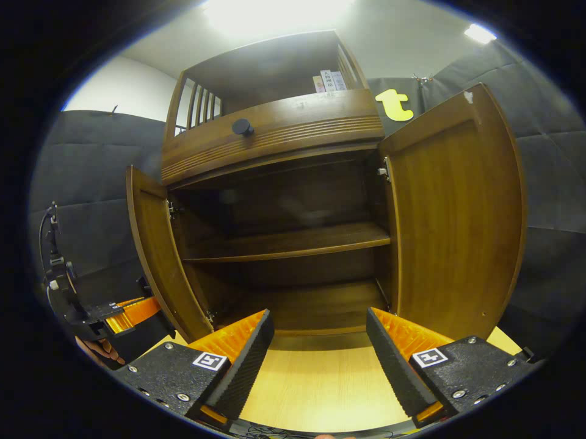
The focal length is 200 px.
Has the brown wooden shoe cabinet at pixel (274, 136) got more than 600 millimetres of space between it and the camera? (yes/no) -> no
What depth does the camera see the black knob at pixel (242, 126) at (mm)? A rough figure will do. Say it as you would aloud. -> three hundred fifty-one millimetres
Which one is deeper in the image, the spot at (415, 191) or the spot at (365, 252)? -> the spot at (365, 252)
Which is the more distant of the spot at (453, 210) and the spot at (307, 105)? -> the spot at (307, 105)
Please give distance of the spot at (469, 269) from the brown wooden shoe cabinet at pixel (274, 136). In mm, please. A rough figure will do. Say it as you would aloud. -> four hundred fourteen millimetres
